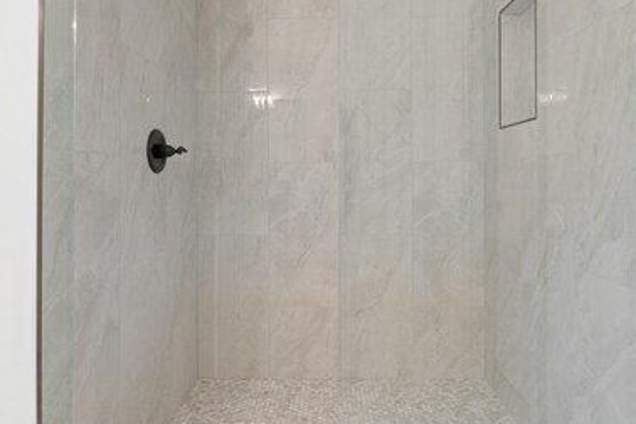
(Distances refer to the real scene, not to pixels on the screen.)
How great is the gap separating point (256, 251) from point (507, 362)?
1518 mm

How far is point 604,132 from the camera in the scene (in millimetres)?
1160

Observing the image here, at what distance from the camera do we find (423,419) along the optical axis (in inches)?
48.6

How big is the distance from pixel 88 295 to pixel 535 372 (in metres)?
1.14

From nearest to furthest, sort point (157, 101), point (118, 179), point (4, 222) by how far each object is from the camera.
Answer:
point (4, 222) → point (118, 179) → point (157, 101)

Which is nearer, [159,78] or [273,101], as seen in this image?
[159,78]

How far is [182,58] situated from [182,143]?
0.38 m

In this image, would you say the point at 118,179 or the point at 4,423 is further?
the point at 118,179

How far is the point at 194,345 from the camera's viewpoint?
2.48 metres

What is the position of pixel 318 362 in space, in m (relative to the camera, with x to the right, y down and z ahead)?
(0.00, 0.71, 2.51)

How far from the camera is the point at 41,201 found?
1.17 metres

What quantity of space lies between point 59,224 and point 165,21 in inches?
44.1

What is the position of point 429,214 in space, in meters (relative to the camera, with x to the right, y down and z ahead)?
(0.26, 0.00, 1.20)

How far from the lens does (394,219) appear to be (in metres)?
1.22

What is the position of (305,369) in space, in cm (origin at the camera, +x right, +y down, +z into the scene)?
(-6, 73, 249)

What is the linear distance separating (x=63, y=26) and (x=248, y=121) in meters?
1.31

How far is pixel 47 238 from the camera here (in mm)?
1194

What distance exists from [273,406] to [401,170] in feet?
4.52

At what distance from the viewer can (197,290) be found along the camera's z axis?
99.9 inches

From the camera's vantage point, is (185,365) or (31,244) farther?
(185,365)

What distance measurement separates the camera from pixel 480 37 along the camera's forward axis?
3.82 feet

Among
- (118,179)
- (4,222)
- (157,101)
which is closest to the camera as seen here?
(4,222)

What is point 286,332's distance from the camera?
252cm
